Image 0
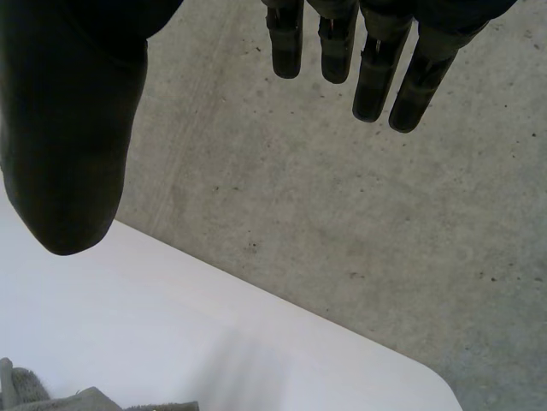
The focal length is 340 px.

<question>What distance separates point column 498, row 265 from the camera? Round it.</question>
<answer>~61cm</answer>
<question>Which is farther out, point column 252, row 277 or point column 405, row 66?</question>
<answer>point column 252, row 277</answer>
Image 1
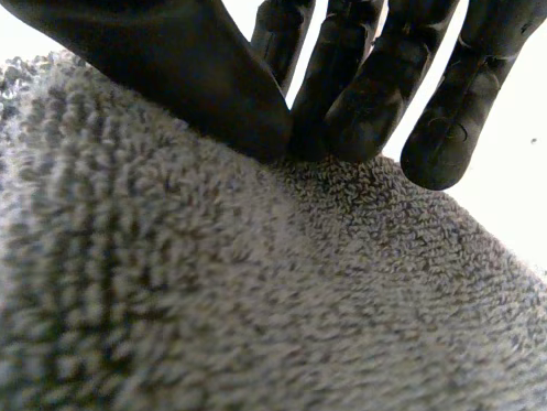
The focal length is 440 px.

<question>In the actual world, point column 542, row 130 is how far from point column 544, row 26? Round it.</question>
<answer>~14cm</answer>
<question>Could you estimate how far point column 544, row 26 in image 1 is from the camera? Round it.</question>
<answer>~55cm</answer>
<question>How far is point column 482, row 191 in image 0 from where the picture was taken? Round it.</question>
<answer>~60cm</answer>
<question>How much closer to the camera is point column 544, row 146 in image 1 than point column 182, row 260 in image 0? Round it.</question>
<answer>11cm</answer>
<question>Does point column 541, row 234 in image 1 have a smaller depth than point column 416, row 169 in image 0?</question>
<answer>yep</answer>
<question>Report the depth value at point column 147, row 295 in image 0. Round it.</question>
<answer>~52cm</answer>
